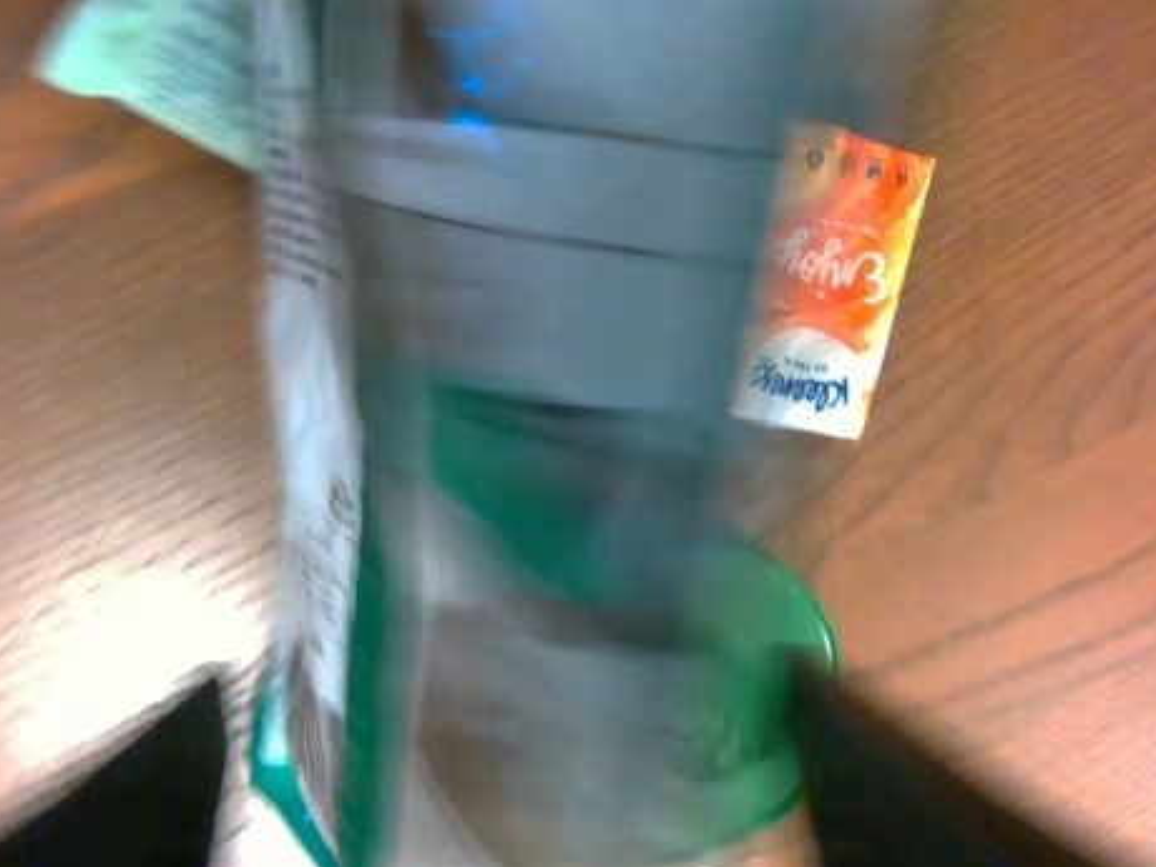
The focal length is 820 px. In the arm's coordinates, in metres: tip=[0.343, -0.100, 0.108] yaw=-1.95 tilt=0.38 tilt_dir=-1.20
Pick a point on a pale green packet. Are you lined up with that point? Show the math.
Pale green packet: pixel (147, 41)
Where the gripper would land: (366, 488)
Offset right in the picture ≈ -0.043 m
Offset up in the picture ≈ 0.098 m
Picture right, in the arm's axes = (cos(yaw), sin(yaw)) = (cos(-1.95), sin(-1.95)) = (-0.370, -0.929)
Picture up, in the arm's axes = (-sin(yaw), cos(yaw)) = (0.929, -0.370)
Move = offset right × picture right + offset up × picture up = -0.043 × (-0.370, -0.929) + 0.098 × (0.929, -0.370) = (0.107, 0.004) m
Target = tip + move = (0.343, -0.100) + (0.107, 0.004) = (0.450, -0.096) m
Distance to move = √(0.107² + 0.004²) = 0.107 m
Lined up (within 0.02 m)? 0.107 ≥ 0.02, so no
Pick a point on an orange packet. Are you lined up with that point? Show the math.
Orange packet: pixel (850, 194)
Where the gripper would land: (366, 488)
Offset right in the picture ≈ 0.112 m
Offset up in the picture ≈ 0.073 m
Picture right, in the arm's axes = (cos(yaw), sin(yaw)) = (cos(-1.95), sin(-1.95)) = (-0.370, -0.929)
Picture up, in the arm's axes = (-sin(yaw), cos(yaw)) = (0.929, -0.370)
Move = offset right × picture right + offset up × picture up = 0.112 × (-0.370, -0.929) + 0.073 × (0.929, -0.370) = (0.026, -0.131) m
Target = tip + move = (0.343, -0.100) + (0.026, -0.131) = (0.369, -0.231) m
Distance to move = √(0.026² + (-0.131)²) = 0.134 m
Lined up (within 0.02 m)? 0.134 ≥ 0.02, so no
